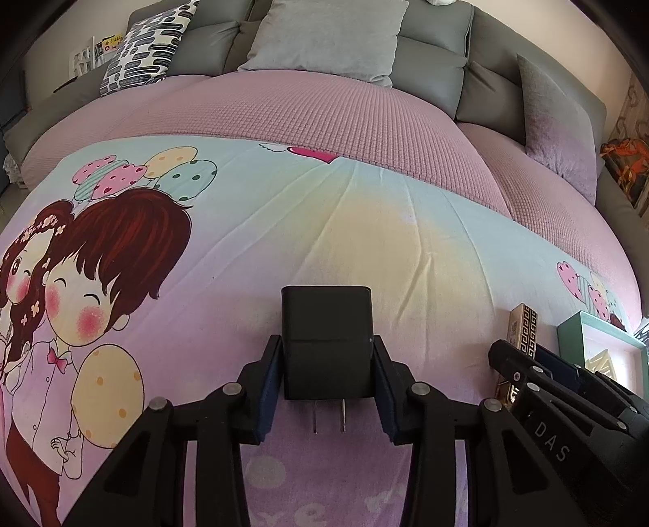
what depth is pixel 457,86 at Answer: The depth is 56.7 centimeters.
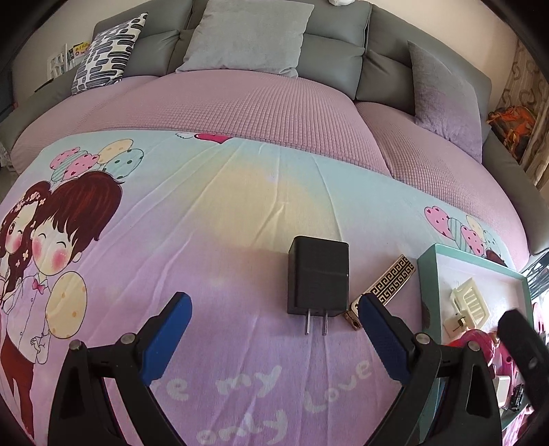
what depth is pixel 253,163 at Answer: The depth is 22.7 centimeters.
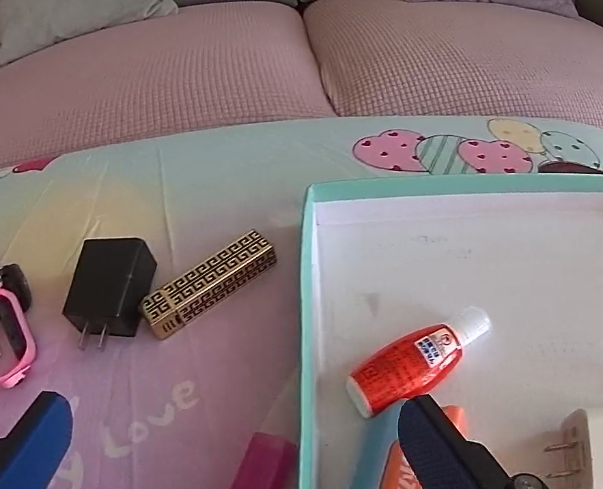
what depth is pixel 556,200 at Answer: The depth is 24.3 centimeters.
